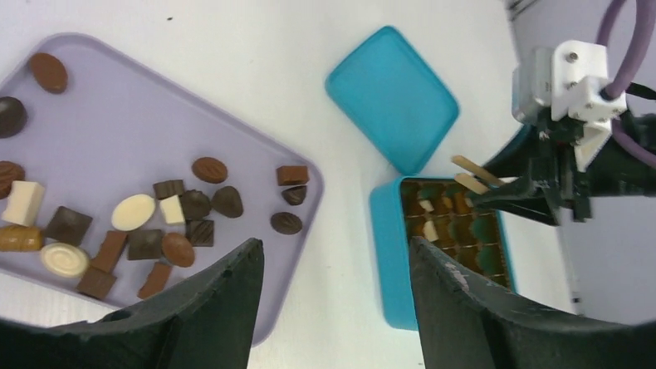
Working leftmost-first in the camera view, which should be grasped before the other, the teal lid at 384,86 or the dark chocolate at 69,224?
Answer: the dark chocolate
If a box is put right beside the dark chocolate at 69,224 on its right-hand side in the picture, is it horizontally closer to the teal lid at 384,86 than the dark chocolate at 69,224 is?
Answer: yes
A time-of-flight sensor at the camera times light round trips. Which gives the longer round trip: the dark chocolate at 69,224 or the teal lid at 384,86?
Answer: the teal lid
